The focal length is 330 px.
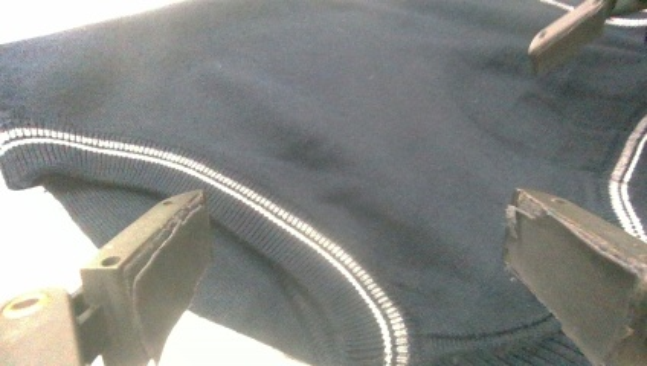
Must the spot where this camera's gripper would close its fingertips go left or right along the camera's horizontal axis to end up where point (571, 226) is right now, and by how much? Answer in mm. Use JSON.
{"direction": "right", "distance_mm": 46}

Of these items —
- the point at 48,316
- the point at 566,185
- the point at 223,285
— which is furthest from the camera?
the point at 566,185

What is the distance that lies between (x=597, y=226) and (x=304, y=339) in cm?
10.2

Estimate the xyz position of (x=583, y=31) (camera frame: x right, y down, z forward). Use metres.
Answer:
(0.144, -0.084, 0.182)

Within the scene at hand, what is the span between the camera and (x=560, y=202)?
84 mm

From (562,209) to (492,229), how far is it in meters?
0.080

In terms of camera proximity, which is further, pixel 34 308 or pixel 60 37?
pixel 60 37

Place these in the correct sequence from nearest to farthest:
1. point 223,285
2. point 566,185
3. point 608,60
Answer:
point 223,285
point 566,185
point 608,60

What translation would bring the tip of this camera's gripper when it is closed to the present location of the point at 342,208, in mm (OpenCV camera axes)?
(-1, 5, 45)

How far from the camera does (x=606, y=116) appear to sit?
0.205 meters

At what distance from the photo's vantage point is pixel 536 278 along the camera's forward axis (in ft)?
0.275

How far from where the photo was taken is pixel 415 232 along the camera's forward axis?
15.0cm

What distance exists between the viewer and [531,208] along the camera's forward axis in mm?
85

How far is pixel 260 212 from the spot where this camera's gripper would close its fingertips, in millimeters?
52

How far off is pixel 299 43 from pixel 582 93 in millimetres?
202

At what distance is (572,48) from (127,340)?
0.244 metres

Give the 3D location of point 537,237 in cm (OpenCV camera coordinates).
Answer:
(5.4, 1.4, 8.3)

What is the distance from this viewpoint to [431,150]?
0.616ft

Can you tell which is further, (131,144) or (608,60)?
(608,60)

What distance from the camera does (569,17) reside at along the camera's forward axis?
0.598 feet

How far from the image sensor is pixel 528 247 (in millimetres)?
86

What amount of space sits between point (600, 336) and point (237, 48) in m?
0.265

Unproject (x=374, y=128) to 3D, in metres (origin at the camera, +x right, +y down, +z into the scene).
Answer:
(0.030, -0.032, 0.198)

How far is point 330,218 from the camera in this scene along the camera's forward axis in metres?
0.152

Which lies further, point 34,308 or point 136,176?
point 136,176

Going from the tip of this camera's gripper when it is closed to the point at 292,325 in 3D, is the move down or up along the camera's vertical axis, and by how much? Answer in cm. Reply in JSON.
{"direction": "down", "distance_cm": 5.0}

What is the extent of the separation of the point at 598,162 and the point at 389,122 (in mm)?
117
